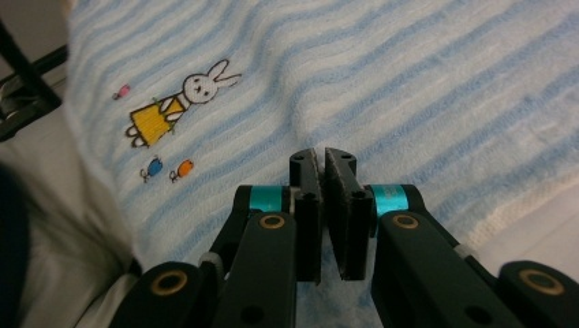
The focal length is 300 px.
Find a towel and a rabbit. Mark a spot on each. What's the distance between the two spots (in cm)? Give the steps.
Towel: pixel (220, 85), depth ≈ 17.3 cm
Rabbit: pixel (156, 118), depth ≈ 17.5 cm
Difference across the image ≈ 4.3 cm
Depth difference = 17.5 - 17.3 = 0.2 cm
Distance = √(difference across the image² + depth difference²) = √(4.3² + 0.2²) = 4.3 cm
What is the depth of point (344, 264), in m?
0.082
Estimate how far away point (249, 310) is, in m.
0.047
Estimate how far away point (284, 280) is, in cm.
5.2
